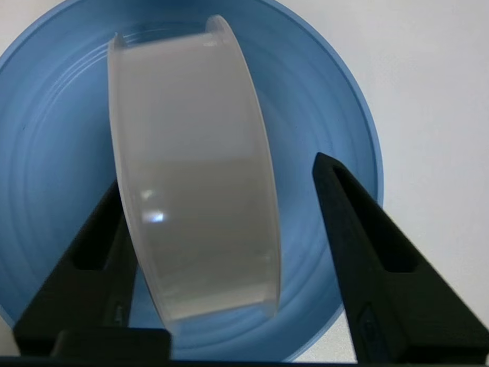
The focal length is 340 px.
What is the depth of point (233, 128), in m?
0.091
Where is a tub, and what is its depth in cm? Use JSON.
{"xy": [193, 167], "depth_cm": 8.9}
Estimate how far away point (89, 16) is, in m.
0.173
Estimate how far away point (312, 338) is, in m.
0.163
